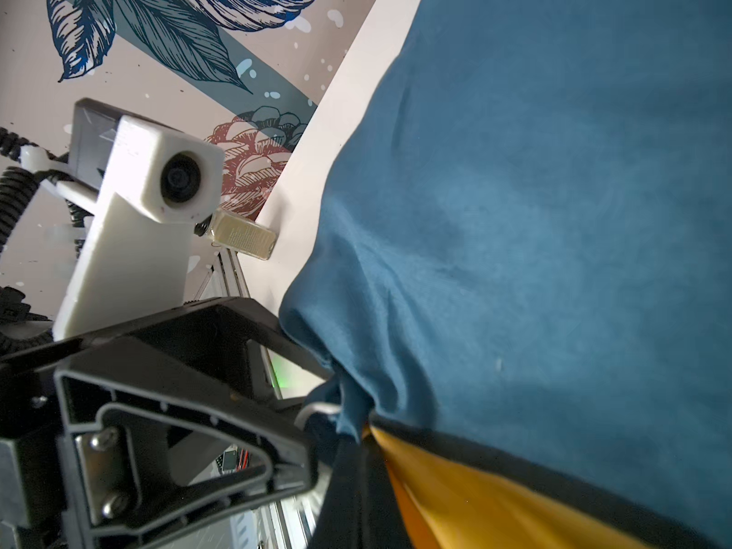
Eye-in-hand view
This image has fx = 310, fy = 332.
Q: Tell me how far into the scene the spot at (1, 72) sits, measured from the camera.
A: 0.348 m
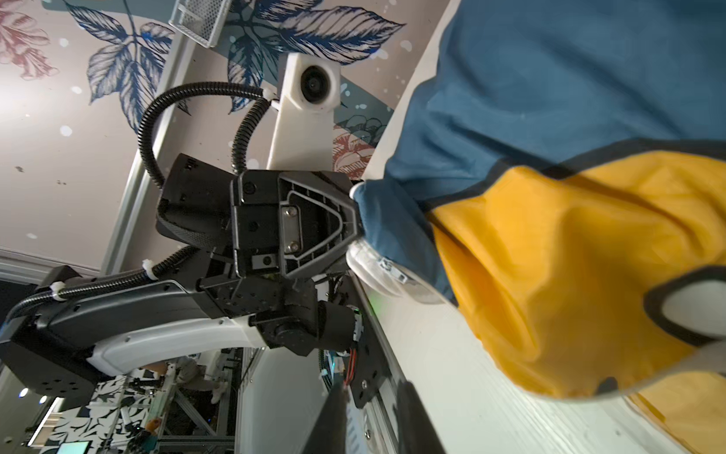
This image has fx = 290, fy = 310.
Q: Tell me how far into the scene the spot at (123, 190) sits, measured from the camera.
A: 0.571 m
